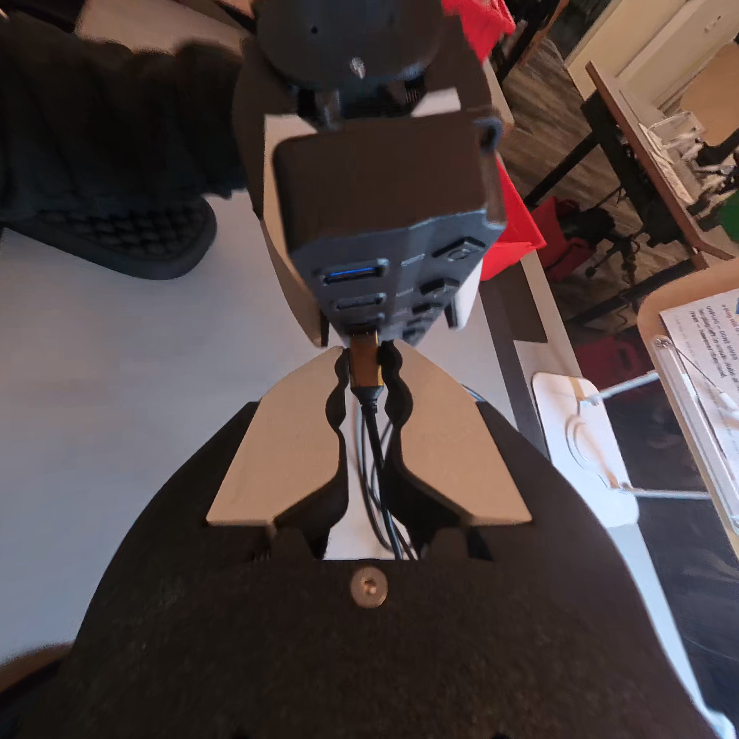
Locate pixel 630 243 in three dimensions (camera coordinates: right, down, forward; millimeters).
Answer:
(1896, -915, 2251)

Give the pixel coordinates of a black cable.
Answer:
(375, 448)

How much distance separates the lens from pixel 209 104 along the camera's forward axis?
0.203 m

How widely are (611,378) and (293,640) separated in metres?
1.912

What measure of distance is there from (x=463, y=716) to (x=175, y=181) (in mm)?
323

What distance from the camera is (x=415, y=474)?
7.2 centimetres

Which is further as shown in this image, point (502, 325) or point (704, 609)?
point (704, 609)

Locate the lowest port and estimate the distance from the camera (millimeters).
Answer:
(360, 329), 123 millimeters

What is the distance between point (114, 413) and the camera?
10.02 inches

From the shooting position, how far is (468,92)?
0.400ft

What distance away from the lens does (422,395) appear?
9.8 centimetres

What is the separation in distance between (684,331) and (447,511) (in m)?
0.455

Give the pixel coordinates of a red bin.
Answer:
[512, 227]

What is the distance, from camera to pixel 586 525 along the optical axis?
0.204 ft

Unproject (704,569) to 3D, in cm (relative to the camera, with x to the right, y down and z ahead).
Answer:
(162.3, 96.9, 150.2)

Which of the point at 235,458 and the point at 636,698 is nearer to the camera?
the point at 636,698

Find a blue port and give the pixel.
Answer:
(351, 275)

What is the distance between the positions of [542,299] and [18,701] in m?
0.741

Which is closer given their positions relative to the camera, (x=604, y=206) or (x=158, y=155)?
(x=158, y=155)

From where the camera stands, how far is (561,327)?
1.901ft

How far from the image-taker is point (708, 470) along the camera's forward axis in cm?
31.8

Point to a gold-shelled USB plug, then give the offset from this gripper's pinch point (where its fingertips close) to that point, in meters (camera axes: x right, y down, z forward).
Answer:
(363, 368), offset (-0.002, 0.008, -0.015)
